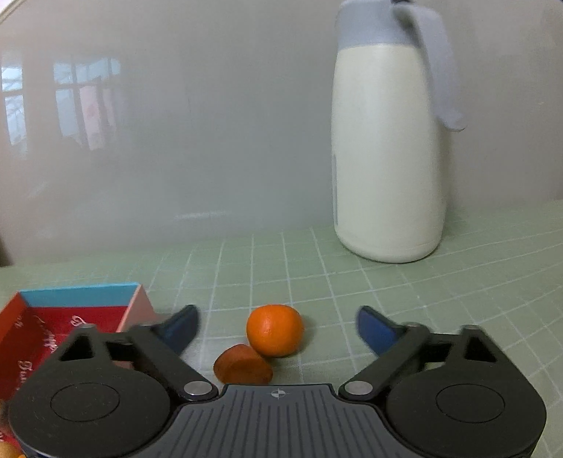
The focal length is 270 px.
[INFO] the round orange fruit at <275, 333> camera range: 16.6 cm
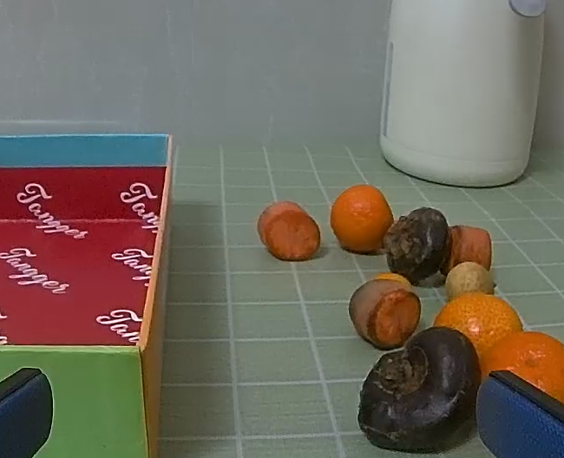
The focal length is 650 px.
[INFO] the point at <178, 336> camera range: 29.6 cm
